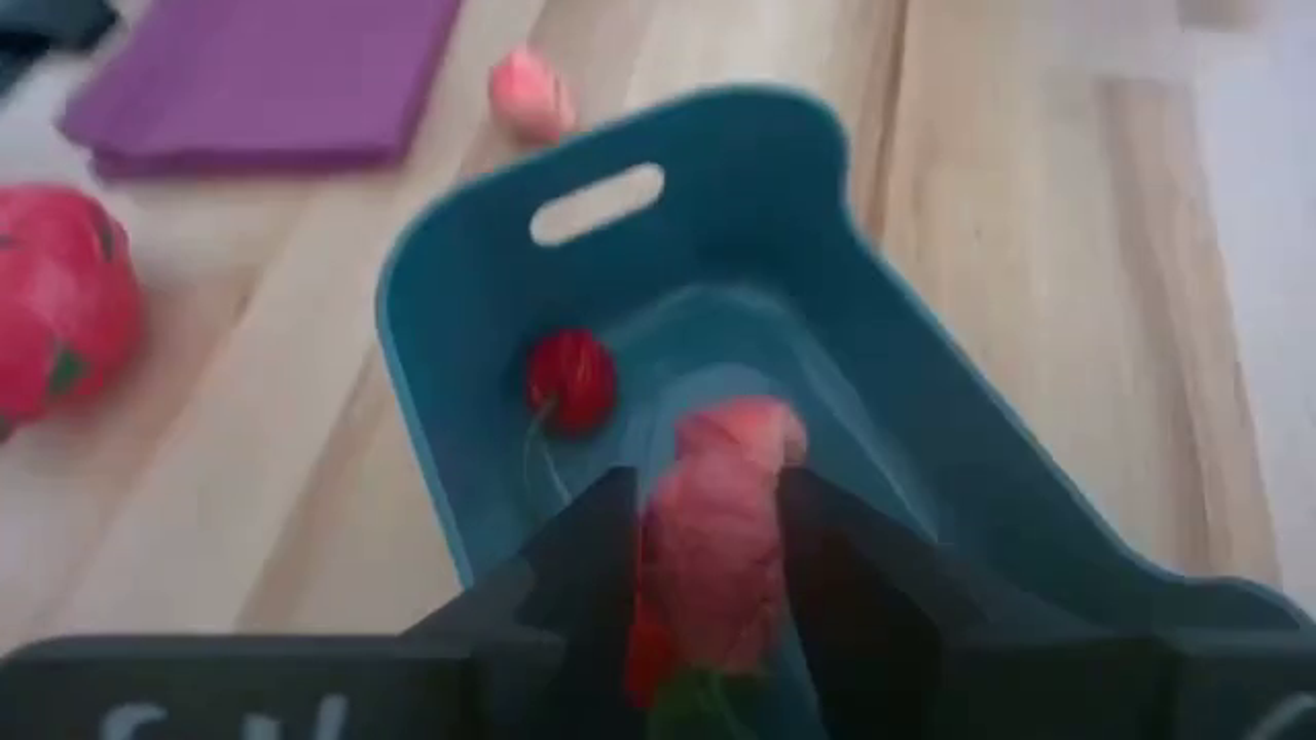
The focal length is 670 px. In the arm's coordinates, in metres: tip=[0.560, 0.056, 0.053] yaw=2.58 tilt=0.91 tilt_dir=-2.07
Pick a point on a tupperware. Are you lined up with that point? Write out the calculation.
Tupperware: pixel (478, 352)
Where the gripper would land if lowered straight down: (718, 499)
Offset right in the image ≈ -0.054 m
Offset up in the image ≈ 0.044 m
Image right, in the arm's axes = (cos(yaw), sin(yaw)) = (cos(2.58), sin(2.58)) = (-0.846, 0.533)
Image up, in the arm's axes = (-sin(yaw), cos(yaw)) = (-0.533, -0.846)
Move = offset right × image right + offset up × image up = -0.054 × (-0.846, 0.533) + 0.044 × (-0.533, -0.846) = (0.022, -0.066) m
Goal = tip + move = (0.560, 0.056) + (0.022, -0.066) = (0.582, -0.010) m
Length of the move = √(0.022² + (-0.066)²) = 0.070 m
Lined up (within 0.02 m)? 0.070 ≥ 0.02, so no
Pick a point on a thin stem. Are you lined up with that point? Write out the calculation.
Thin stem: pixel (537, 422)
Where the gripper would land if lowered straight down: (718, 499)
Offset right in the image ≈ -0.044 m
Offset up in the image ≈ 0.036 m
Image right, in the arm's axes = (cos(yaw), sin(yaw)) = (cos(2.58), sin(2.58)) = (-0.846, 0.533)
Image up, in the arm's axes = (-sin(yaw), cos(yaw)) = (-0.533, -0.846)
Move = offset right × image right + offset up × image up = -0.044 × (-0.846, 0.533) + 0.036 × (-0.533, -0.846) = (0.018, -0.054) m
Goal = tip + move = (0.560, 0.056) + (0.018, -0.054) = (0.578, 0.002) m
Length of the move = √(0.018² + (-0.054)²) = 0.057 m
Lined up (within 0.02 m)? 0.057 ≥ 0.02, so no
